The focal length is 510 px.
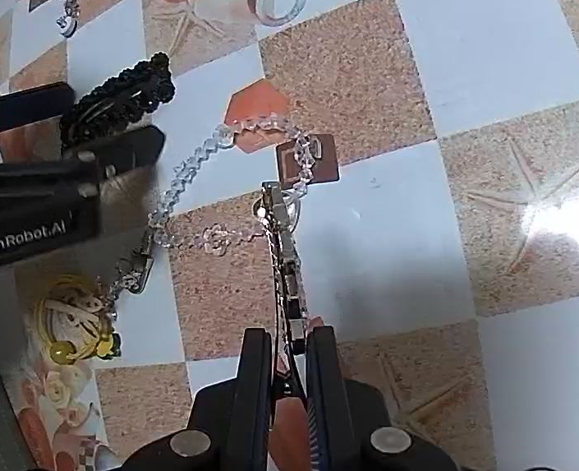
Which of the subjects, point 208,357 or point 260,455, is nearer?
point 260,455

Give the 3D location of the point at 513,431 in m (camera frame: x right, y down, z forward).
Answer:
(0.080, 0.071, 0.160)

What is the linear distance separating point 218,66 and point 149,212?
7.6cm

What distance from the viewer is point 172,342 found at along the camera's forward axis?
8.89 inches

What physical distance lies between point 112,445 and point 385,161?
198 millimetres

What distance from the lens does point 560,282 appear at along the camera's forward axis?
15.6 centimetres

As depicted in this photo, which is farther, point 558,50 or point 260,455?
point 558,50

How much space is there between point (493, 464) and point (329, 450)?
0.116m

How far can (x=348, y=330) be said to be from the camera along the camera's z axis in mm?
190

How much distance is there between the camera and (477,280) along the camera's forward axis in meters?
0.170

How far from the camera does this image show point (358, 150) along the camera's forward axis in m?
0.192

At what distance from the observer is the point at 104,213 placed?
9.81 inches

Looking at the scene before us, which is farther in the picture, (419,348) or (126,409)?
(126,409)

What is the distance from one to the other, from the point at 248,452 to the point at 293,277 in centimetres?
6.2

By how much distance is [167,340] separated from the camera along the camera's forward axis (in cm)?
22.7

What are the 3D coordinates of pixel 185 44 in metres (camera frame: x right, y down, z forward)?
(-0.051, -0.093, 0.233)

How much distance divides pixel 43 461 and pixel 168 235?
178mm

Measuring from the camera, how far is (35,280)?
0.274 m

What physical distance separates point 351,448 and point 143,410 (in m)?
0.180

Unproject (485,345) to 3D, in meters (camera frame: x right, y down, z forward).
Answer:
(0.069, 0.039, 0.167)

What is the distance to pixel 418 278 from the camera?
0.588 feet

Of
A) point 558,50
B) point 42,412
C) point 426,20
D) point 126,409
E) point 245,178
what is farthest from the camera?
point 42,412

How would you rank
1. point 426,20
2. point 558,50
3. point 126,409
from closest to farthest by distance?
point 558,50 → point 426,20 → point 126,409
